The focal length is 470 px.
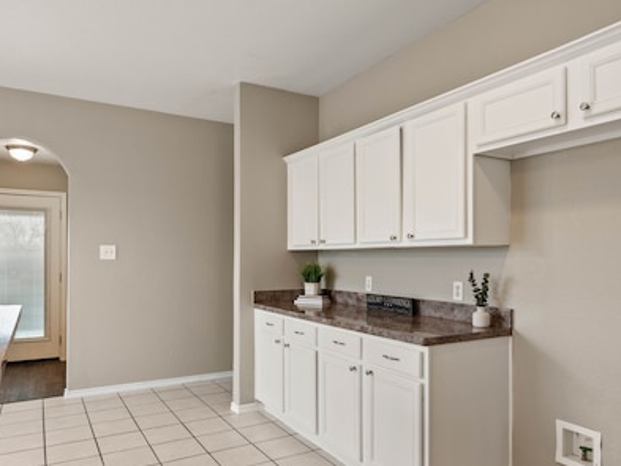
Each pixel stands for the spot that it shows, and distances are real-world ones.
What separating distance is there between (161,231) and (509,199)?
10.9 feet

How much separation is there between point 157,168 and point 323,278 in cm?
203

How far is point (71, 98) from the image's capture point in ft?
14.1

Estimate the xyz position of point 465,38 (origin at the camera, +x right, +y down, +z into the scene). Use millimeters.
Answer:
(941, -1181, 2975)

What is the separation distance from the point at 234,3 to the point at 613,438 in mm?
2989

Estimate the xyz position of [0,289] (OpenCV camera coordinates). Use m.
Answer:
(-3.75, 0.69, 5.50)

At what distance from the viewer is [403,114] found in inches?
115

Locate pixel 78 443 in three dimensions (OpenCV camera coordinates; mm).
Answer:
(-1642, 1485, 3168)

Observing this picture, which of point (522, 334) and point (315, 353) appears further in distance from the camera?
point (315, 353)

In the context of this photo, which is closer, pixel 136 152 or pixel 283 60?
pixel 283 60

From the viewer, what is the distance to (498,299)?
263 cm

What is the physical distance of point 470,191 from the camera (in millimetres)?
2489

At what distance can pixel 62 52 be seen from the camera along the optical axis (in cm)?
340

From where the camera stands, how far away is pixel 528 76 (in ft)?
7.44

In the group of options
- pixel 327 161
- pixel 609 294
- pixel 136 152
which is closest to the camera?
pixel 609 294

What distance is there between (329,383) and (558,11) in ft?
7.89

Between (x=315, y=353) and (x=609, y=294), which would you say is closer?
(x=609, y=294)

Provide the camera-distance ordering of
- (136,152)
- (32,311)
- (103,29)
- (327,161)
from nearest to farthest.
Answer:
(103,29)
(327,161)
(136,152)
(32,311)

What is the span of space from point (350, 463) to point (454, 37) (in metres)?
2.72

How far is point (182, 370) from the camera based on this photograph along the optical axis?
4699 mm

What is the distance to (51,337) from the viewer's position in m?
5.80

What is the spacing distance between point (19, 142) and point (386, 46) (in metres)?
3.89

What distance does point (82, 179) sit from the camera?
431 cm
